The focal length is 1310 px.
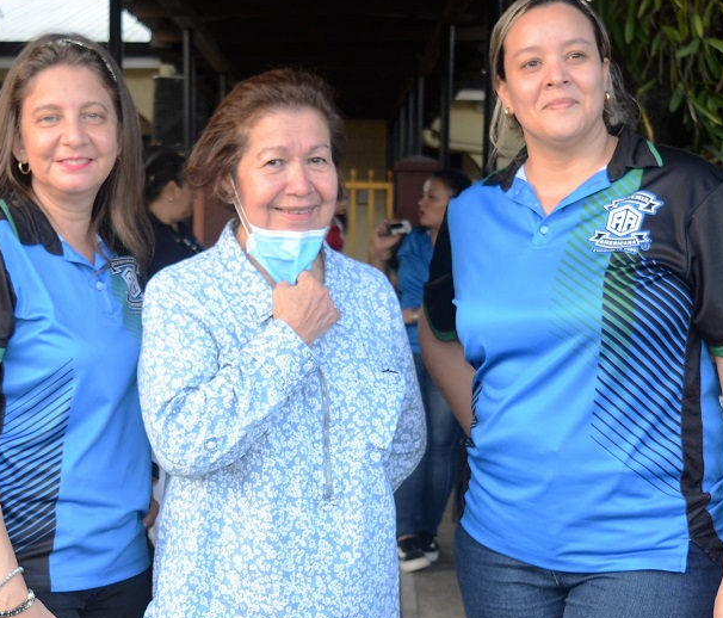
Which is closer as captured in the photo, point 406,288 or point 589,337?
point 589,337

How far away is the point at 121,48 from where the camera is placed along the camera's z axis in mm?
6606

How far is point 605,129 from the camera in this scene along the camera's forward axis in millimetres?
2509

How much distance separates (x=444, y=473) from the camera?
6637 mm

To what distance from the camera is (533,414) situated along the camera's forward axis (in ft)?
7.75

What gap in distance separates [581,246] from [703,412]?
36 cm

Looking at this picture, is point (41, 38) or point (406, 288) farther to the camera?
point (406, 288)

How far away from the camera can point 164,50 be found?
12.1 meters

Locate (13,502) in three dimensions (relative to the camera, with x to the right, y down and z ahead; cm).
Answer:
(-63, 35, 234)

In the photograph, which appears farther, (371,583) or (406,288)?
(406,288)

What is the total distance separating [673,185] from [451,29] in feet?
22.7

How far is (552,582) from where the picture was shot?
7.78 ft

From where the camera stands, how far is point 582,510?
231 centimetres

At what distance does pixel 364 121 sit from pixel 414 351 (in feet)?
49.0

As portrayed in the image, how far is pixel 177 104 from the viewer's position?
11.9 m

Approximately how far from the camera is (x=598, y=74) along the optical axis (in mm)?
2476

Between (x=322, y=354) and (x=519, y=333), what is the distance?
14.1 inches

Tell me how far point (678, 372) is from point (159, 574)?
0.99 metres

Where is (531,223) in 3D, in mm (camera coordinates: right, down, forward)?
(317, -159, 2459)

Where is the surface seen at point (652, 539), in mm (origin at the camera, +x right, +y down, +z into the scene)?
(507, 403, 2278)

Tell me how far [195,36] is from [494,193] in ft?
26.9
